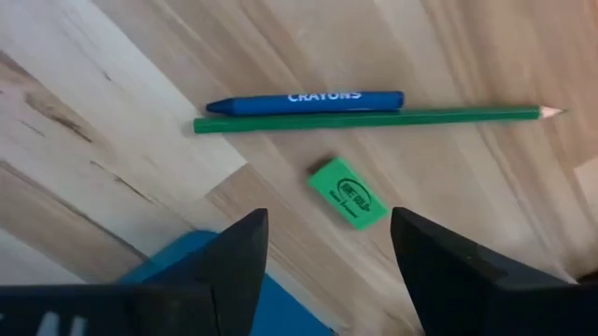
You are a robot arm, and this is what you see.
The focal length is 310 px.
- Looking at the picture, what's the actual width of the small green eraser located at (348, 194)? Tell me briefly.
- Best guess: 2.2 centimetres.
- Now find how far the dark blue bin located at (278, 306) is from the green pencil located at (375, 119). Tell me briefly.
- Roughly 13.6 centimetres.
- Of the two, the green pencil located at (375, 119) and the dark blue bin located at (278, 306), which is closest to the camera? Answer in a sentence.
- That's the green pencil.
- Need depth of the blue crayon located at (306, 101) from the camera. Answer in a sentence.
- Its depth is about 13.6 centimetres.
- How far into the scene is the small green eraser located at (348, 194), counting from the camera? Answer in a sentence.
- It's roughly 15.9 centimetres from the lens.
